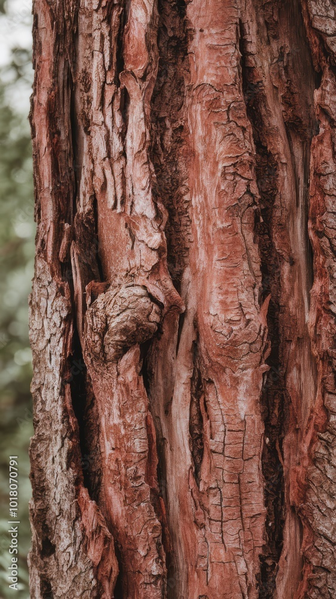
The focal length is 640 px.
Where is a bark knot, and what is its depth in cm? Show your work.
Location: (120, 322)
Endpoints: (86, 354), (148, 293)
Size in pixels = √((148 − 86)² + (354 − 293)²) = 87 px
Physical size ≈ 12.0 cm
Depth = focal length × physical size ÷ size in pixels = 640 × 12.0 ÷ 87 = 88.3 cm
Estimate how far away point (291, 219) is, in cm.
95.1
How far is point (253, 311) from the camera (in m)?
0.889
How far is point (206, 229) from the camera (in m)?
0.915
